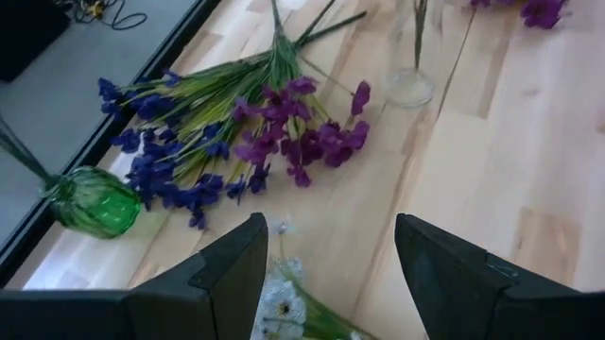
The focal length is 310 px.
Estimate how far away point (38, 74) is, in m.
1.94
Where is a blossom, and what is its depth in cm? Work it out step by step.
Location: (362, 93)
Opposite edges: (352, 115), (368, 83)
Size in the image = √((368 - 352)² + (115 - 83)²) = 36 px
Real size ≈ 3.6 cm
Distance from the camera = focal length · real size / size in the image = 310 · 3.6 / 36 = 31.0 cm
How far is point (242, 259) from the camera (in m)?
0.08
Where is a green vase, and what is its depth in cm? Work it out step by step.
Location: (95, 203)
Opposite edges: (77, 230), (106, 171)
Size in the image = √((106 - 77)² + (230 - 171)²) = 66 px
Real size ≈ 6.2 cm
Distance from the camera = focal length · real size / size in the image = 310 · 6.2 / 66 = 29.1 cm
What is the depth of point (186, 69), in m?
0.42
